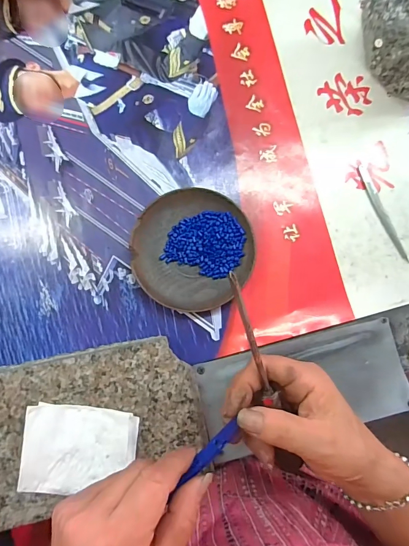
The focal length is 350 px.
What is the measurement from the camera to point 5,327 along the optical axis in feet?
1.114

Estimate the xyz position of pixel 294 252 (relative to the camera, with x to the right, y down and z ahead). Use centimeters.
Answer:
(9.1, -2.0, 35.1)

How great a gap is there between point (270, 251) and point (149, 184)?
13.8cm

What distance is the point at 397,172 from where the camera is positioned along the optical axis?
14.23 inches

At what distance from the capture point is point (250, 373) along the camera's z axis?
0.241 m

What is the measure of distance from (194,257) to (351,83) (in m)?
0.245

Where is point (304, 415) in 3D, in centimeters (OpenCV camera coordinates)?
(7.0, 9.9, 24.0)

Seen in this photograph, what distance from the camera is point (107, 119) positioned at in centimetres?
36.1

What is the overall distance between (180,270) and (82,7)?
0.284 meters

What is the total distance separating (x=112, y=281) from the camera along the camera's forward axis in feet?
1.131

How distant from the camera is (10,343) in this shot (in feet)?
1.110

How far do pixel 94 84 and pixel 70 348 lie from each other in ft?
0.864

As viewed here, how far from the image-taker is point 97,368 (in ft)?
1.030

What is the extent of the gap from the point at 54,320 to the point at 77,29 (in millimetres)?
291

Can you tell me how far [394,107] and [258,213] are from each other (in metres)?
0.182

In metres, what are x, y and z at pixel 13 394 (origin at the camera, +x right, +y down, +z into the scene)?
(-0.169, 0.108, 0.311)

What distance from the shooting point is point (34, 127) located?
35.9 cm

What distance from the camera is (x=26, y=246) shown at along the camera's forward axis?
1.139ft
